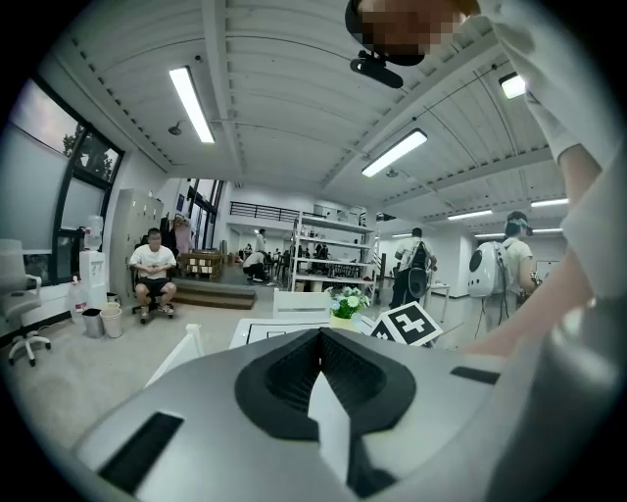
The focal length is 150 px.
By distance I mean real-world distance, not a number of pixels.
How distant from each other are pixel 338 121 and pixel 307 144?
0.707 meters

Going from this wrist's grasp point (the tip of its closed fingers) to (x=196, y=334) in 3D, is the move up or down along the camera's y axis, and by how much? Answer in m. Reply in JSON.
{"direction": "down", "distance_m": 0.154}

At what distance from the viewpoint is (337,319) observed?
49.4 cm

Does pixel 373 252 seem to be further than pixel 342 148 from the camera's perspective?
Yes

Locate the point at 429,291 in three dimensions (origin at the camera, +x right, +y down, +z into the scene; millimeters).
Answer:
(1925, 627, 2114)

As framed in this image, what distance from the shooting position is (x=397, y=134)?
5.169ft

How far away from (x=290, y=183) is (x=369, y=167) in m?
1.907

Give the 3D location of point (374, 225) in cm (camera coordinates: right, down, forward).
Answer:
(164.5, -83.7, 394.8)

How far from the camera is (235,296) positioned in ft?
8.984

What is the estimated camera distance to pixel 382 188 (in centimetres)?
327.6

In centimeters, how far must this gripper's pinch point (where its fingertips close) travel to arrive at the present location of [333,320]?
43.7

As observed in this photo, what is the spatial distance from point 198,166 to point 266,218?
108.75 inches

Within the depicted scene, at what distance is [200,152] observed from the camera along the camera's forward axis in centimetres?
210.2

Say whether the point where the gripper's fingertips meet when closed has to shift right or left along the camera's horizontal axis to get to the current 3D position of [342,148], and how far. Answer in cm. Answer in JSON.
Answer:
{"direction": "right", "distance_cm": 42.2}

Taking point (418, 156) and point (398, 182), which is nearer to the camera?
point (418, 156)

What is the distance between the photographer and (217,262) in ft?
12.169

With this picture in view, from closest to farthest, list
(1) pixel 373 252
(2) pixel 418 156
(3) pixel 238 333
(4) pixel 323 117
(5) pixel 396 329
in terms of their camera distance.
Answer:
(5) pixel 396 329 → (3) pixel 238 333 → (4) pixel 323 117 → (2) pixel 418 156 → (1) pixel 373 252

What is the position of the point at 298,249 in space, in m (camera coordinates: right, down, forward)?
(-0.341, -0.101, 2.818)

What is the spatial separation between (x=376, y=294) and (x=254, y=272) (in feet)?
11.053

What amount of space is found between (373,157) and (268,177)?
7.375 ft

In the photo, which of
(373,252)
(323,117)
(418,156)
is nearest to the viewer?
(323,117)

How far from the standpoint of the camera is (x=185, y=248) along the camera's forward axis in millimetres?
3086

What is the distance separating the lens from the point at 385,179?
286.3 cm

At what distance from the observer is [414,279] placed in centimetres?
214.8

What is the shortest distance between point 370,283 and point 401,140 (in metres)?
2.907

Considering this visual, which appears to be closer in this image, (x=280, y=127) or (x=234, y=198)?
(x=280, y=127)

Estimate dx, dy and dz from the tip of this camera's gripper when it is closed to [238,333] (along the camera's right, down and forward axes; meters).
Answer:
(-0.272, 0.216, 0.325)
